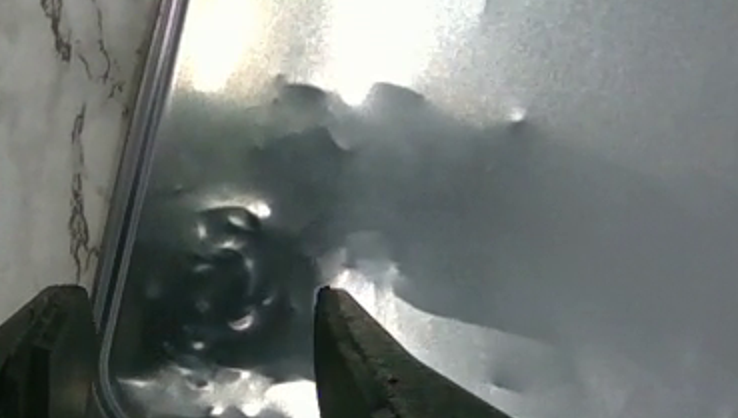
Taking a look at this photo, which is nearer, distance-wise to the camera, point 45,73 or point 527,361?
point 45,73

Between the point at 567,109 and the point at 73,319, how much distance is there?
115 mm

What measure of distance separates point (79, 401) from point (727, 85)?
0.152m

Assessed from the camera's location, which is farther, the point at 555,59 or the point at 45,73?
the point at 555,59

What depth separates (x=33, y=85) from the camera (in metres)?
0.168

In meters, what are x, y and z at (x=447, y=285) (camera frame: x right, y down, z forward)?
(0.016, 0.016, 0.191)

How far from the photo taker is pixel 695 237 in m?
0.204

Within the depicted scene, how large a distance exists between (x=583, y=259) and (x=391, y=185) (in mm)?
46

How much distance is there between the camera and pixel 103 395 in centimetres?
17.7

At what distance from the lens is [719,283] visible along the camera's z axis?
0.680 feet

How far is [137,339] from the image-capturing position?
178 mm

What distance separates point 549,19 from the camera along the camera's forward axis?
190mm

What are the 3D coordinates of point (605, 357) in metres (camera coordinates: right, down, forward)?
(0.051, 0.033, 0.203)

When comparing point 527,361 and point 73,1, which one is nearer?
point 73,1

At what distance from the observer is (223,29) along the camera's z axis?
174 mm

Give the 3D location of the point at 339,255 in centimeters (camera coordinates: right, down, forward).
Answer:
(-0.7, 1.0, 18.5)

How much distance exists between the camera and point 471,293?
0.633 ft

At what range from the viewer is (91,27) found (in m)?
0.170

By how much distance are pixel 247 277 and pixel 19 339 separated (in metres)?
0.075

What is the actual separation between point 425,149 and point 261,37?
1.64 inches

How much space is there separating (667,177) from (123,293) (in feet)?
0.394
